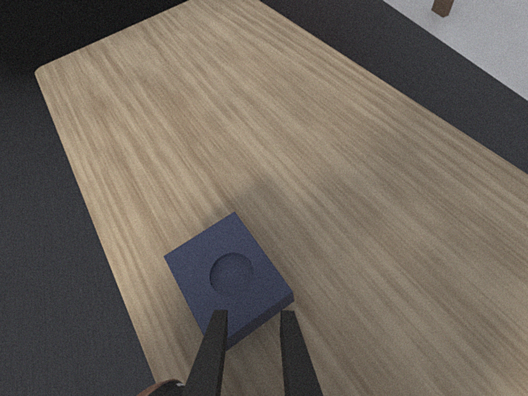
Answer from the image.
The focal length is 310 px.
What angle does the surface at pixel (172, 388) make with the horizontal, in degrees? 72 deg
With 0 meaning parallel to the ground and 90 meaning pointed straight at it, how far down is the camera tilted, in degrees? 58 deg
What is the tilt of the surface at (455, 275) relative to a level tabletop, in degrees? 0 deg
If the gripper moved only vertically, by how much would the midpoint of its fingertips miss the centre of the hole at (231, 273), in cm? 3.3 cm
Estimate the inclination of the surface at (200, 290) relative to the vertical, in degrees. 90 deg
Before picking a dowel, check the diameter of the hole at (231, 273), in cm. 2.6 cm
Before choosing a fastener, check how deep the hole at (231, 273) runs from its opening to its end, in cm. 0.4 cm
